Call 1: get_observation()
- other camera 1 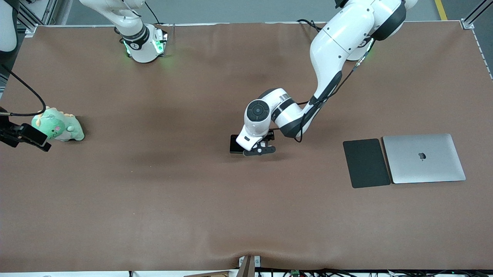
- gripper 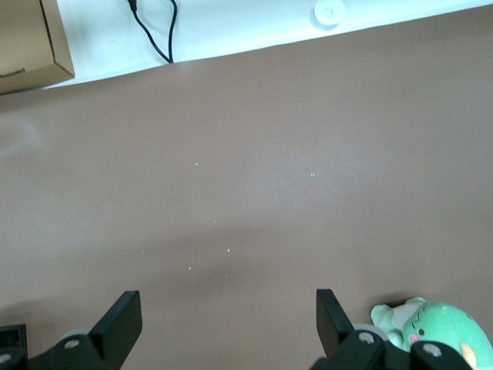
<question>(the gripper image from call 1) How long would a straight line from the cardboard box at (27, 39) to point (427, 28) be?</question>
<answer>About 0.765 meters.</answer>
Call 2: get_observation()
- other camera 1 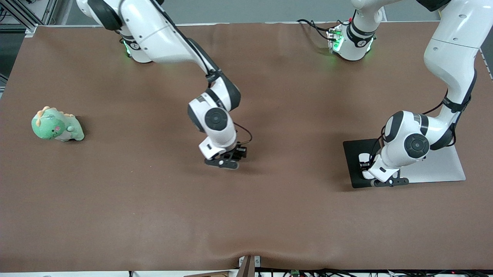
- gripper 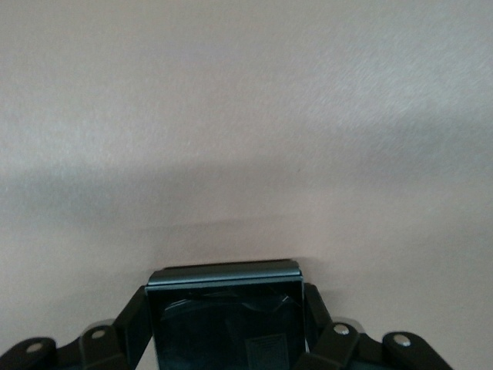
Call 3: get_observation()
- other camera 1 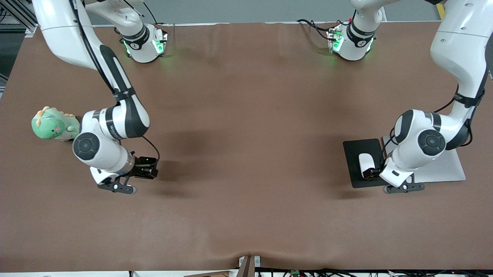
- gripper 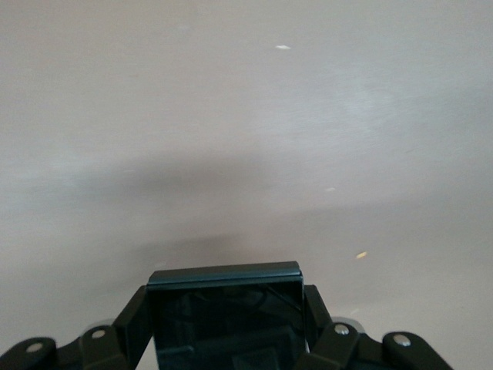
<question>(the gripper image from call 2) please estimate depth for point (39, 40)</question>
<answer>About 0.137 meters.</answer>
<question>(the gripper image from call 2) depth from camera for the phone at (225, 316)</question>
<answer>About 0.132 meters.</answer>
